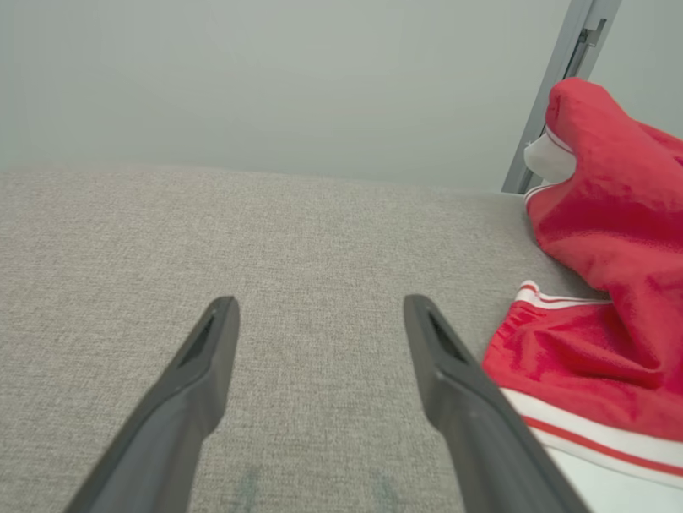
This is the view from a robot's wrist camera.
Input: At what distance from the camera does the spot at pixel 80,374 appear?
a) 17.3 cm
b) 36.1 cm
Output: a) 17.3 cm
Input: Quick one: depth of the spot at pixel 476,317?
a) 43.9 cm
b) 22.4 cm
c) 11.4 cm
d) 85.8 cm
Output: b) 22.4 cm
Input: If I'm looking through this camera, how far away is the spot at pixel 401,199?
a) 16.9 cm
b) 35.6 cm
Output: b) 35.6 cm
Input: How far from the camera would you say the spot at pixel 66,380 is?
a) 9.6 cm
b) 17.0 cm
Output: b) 17.0 cm
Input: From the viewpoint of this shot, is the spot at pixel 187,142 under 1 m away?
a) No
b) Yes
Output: b) Yes
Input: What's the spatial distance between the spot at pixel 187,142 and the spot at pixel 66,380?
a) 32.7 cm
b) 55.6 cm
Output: b) 55.6 cm
